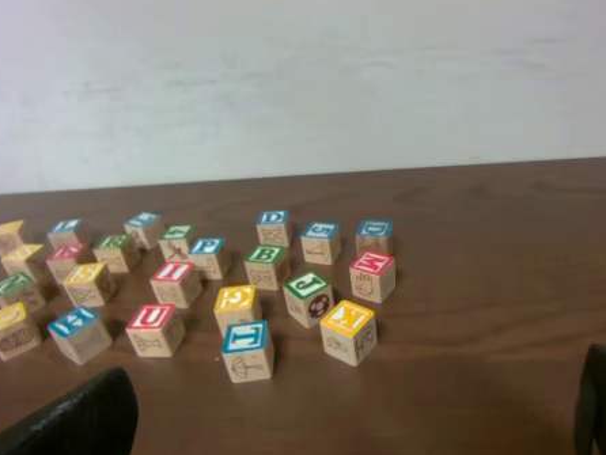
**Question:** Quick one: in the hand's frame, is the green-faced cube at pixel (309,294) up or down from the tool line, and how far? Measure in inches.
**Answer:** 4.6 inches down

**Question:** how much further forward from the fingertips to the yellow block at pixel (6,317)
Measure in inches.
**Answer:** 9.0 inches

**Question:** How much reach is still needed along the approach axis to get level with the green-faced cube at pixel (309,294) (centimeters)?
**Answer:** 22.7 centimeters

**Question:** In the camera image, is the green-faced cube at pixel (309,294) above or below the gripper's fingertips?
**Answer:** Above

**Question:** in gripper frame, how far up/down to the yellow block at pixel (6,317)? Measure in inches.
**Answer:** 5.6 inches down

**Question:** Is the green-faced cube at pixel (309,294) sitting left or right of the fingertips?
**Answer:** Left

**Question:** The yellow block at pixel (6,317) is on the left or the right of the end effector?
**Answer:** Left

